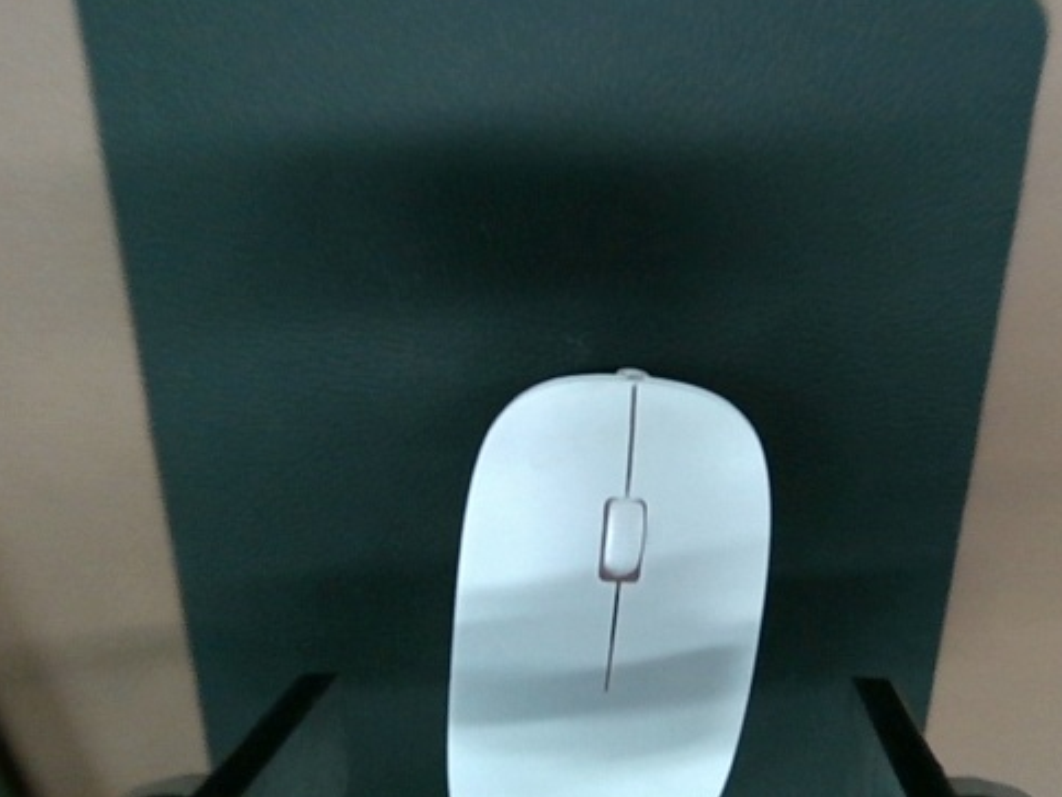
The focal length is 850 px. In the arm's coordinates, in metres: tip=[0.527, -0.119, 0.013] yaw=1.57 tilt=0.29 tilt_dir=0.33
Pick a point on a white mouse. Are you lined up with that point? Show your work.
White mouse: pixel (613, 609)
Spot straight below the gripper: (595, 652)
Error right in the picture ≈ 0.004 m
Error up in the picture ≈ 0.009 m
Picture right, in the arm's axes = (cos(yaw), sin(yaw)) = (cos(1.57), sin(1.57)) = (0.001, 1.000)
Picture up, in the arm's axes = (-sin(yaw), cos(yaw)) = (-1.000, 0.001)
Move = error right × picture right + error up × picture up = 0.004 × (0.001, 1.000) + 0.009 × (-1.000, 0.001) = (-0.009, 0.004) m
Target = tip + move = (0.527, -0.119) + (-0.009, 0.004) = (0.518, -0.115) m
Length of the move = √((-0.009)² + 0.004²) = 0.010 m
Lined up (within 0.02 m)? 0.010 < 0.02, so yes
